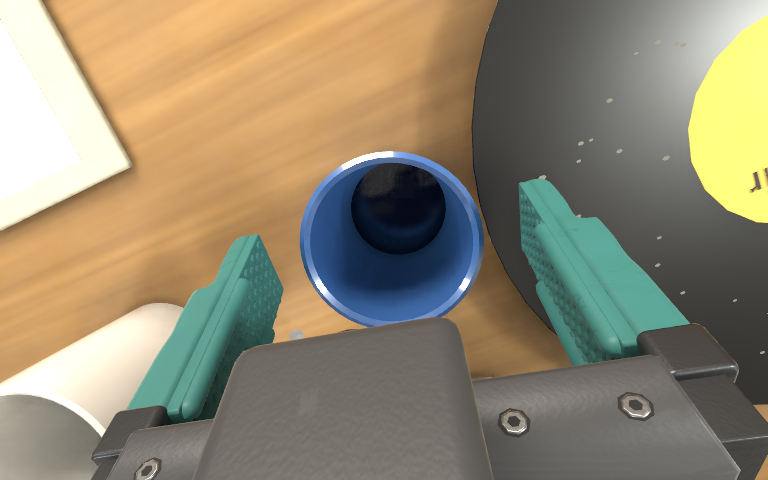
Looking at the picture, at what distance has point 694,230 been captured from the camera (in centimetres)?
20.7

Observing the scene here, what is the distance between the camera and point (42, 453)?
0.713ft

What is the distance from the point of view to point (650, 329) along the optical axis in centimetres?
8.3

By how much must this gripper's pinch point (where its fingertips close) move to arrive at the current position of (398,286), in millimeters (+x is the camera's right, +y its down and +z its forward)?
(4, 22, 42)

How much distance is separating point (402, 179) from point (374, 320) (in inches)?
3.90

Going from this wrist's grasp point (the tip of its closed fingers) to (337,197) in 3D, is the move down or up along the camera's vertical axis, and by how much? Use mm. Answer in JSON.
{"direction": "up", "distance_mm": 20}

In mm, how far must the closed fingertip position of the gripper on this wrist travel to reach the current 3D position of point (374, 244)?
90

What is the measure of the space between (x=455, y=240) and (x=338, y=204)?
59 mm

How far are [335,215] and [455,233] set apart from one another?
58 mm

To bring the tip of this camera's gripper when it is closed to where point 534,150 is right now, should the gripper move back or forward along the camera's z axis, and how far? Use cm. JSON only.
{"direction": "forward", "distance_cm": 4.4}

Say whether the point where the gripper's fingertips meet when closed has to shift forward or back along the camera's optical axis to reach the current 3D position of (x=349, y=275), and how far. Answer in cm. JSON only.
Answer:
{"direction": "forward", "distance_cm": 3.5}

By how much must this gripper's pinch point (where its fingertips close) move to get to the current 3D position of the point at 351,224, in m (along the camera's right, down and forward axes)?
(-0.022, -0.009, 0.082)

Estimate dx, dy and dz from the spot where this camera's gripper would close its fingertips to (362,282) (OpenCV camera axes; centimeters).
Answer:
(-1.3, 2.0, 3.7)

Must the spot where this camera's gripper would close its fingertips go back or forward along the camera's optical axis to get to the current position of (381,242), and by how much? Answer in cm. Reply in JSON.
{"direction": "forward", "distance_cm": 8.9}

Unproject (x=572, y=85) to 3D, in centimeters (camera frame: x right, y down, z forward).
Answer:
(8.8, -7.2, 19.5)

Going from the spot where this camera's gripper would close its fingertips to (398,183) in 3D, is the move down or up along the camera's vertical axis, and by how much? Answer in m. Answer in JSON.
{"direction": "up", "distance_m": 0.032}

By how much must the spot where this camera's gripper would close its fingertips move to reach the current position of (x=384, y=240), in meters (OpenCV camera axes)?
(-0.003, 0.000, 0.089)

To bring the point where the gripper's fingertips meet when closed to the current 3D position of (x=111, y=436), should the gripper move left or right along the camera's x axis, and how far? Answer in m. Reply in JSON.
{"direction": "left", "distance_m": 0.061}

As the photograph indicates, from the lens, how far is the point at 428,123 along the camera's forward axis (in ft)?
0.767

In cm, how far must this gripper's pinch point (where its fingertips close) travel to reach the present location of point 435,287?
3.7
